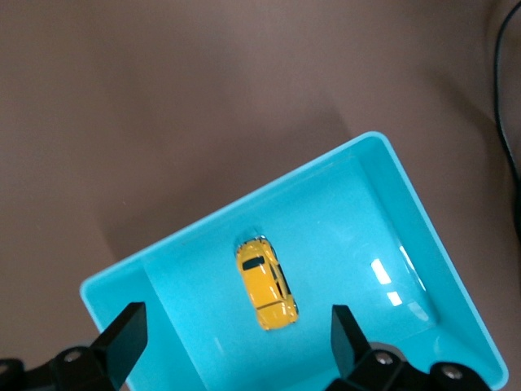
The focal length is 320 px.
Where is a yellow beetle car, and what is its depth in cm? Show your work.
Position in the image: (264, 283)
Opposite edges: (250, 240), (282, 327)
Size in pixels = √((282 − 250)² + (327 − 240)²) = 93 px
Real size ≈ 10.5 cm
Depth = focal length × real size / size in pixels = 320 × 10.5 / 93 = 36.1 cm
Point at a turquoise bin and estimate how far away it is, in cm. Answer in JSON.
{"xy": [423, 236], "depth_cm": 27.7}
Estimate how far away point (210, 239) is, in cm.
38.7
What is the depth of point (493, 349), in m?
0.250
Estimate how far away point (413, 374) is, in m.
0.102
